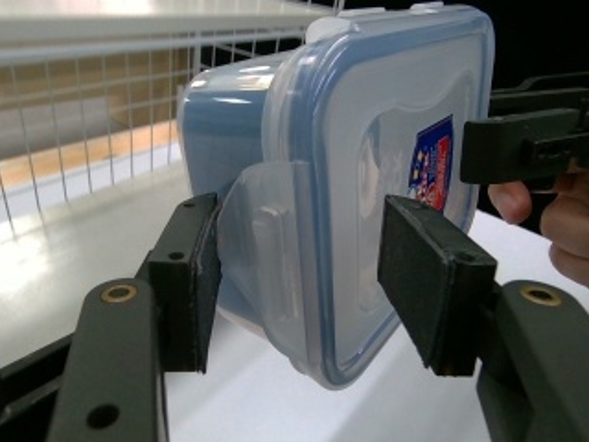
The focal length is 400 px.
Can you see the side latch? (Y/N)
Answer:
Y
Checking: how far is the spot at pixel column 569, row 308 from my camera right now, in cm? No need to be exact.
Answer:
Approx. 7cm
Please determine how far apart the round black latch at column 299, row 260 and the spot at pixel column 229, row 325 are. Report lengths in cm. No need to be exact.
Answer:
I can't see the round black latch here.
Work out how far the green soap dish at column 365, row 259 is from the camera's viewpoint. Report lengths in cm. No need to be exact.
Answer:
I can't tell, because I don't see any green soap dish.
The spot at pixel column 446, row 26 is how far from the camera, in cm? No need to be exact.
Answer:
Approx. 14cm
